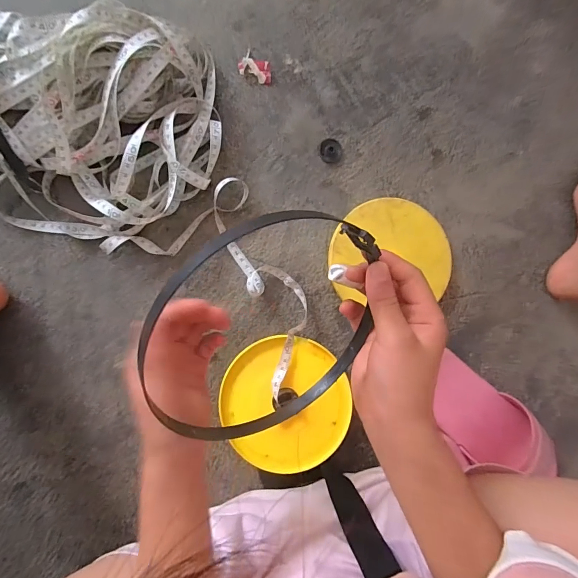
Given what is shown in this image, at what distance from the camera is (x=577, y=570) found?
19.2 centimetres

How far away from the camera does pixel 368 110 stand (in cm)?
43.8

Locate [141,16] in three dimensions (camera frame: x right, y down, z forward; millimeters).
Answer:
(-148, -272, 343)

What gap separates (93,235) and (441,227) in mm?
408

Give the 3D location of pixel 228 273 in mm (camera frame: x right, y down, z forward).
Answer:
(-71, -19, 408)

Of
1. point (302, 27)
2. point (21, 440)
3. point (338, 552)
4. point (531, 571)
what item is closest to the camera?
point (531, 571)

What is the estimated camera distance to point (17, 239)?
0.374 m

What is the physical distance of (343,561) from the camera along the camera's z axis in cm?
28.1

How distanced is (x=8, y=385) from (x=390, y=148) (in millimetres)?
529

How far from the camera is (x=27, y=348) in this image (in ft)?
1.246

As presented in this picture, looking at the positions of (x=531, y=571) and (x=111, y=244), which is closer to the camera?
(x=531, y=571)

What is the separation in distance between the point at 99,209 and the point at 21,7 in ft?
0.796

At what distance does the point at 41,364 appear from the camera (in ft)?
1.262

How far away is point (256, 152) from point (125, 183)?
153mm

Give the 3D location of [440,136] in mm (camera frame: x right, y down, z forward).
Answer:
(190, -193, 450)

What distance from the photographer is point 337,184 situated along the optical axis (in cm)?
43.4

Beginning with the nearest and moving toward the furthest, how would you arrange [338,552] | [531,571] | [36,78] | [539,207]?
[531,571] < [338,552] < [36,78] < [539,207]

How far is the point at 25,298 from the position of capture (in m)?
0.376

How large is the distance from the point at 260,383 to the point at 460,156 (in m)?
0.377

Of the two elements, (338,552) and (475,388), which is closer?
(338,552)

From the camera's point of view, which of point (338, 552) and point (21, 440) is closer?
point (338, 552)

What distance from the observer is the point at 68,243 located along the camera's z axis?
38.3 centimetres

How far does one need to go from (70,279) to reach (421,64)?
1.614 feet
